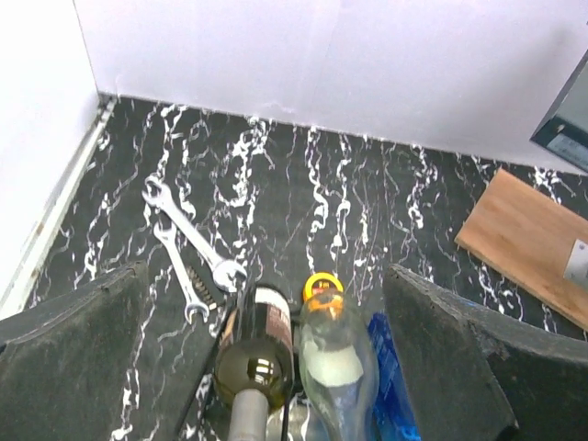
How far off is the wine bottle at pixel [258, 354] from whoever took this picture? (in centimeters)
35.1 cm
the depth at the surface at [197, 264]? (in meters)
0.572 m
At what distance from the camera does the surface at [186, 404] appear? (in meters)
0.468 m
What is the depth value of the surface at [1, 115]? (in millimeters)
478 mm
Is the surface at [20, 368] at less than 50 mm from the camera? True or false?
false
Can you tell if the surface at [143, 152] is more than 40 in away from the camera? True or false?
false
